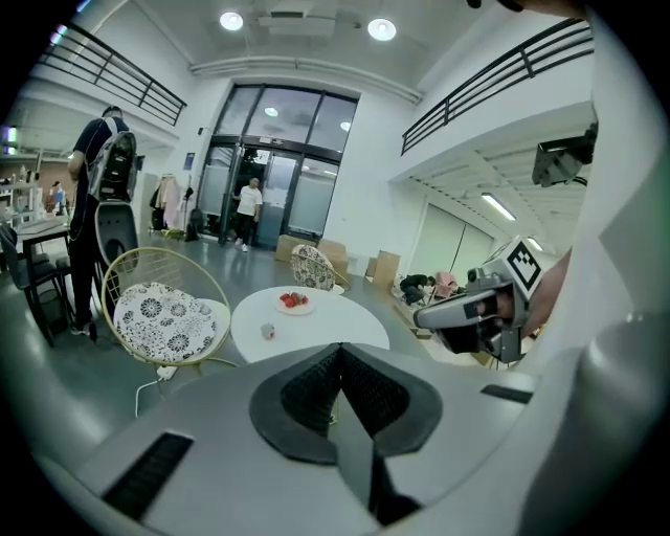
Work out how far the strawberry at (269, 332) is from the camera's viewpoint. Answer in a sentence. The depth at the strawberry at (269, 332) is 0.35 metres.
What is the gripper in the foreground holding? Nothing, it's empty.
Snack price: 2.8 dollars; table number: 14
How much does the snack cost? The snack costs 2.8 dollars.
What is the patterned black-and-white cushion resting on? The cushion is on the round-backed chair at the left.
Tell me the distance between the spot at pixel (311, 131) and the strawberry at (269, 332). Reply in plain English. Straight-line distance, the spot at pixel (311, 131) to the strawberry at (269, 332): 4.44 metres.
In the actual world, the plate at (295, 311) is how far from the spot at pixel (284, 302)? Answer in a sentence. The real-world distance between the plate at (295, 311) and the spot at pixel (284, 302) is approximately 0.06 metres.
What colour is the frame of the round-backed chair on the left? The chair's frame is yellow.
